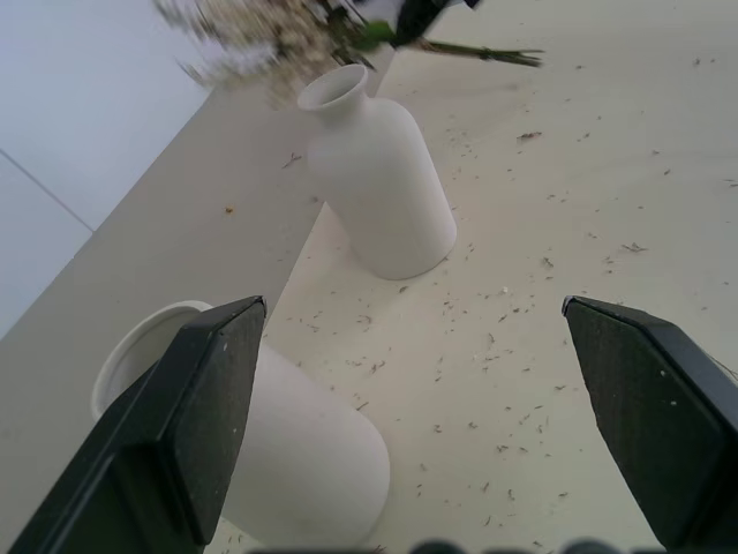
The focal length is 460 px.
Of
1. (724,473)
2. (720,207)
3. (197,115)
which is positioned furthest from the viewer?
(197,115)

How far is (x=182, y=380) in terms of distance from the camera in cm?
6.7

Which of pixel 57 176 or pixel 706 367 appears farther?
pixel 57 176

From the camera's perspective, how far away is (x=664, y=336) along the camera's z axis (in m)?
0.074

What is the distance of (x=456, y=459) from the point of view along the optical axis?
236 millimetres

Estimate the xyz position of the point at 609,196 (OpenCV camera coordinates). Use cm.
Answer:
(16.2, -5.8, 30.5)

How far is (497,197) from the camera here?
1.149ft

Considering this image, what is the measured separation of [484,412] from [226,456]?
19.4 centimetres

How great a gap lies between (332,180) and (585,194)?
0.177 m

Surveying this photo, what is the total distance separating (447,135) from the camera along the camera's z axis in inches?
17.04

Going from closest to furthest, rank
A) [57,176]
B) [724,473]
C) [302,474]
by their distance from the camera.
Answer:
1. [724,473]
2. [302,474]
3. [57,176]

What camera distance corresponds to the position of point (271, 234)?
1.469ft

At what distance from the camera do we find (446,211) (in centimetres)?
32.4

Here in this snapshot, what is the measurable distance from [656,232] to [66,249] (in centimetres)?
67.4

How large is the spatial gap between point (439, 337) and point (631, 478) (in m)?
0.211

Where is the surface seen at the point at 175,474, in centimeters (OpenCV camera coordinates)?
(-2.7, 2.7, 6.2)

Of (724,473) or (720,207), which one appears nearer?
(724,473)

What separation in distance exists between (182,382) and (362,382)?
0.233m

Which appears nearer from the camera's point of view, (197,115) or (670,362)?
(670,362)

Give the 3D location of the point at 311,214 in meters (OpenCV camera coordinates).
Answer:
(-0.056, -0.066, 0.442)

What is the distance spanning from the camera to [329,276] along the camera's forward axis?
37.3cm

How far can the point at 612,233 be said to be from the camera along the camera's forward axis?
0.284 m

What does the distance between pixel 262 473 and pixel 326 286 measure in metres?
0.203
